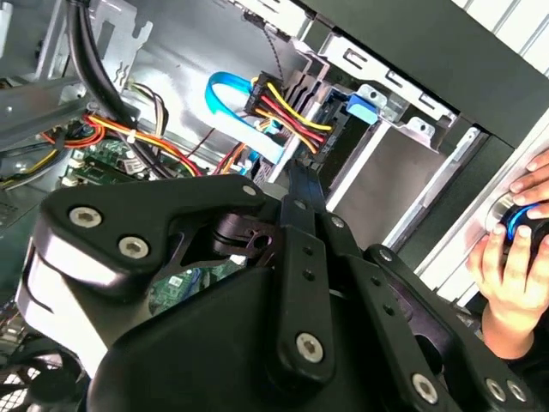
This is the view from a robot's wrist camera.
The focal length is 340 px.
### Which sits closer to the camera, point <308, 238> or point <485, 169>, in this frame?
point <308, 238>

### i need the depth for point <173, 45>
[inches]
~12 inches

### camera to point <262, 240> distance pls
[inches]
~4 inches

### Guess how far point <292, 239> is from the lens. [inches]
~4 inches

### How far does point <208, 201> lie from the point of view of this shot in inches?
~4 inches

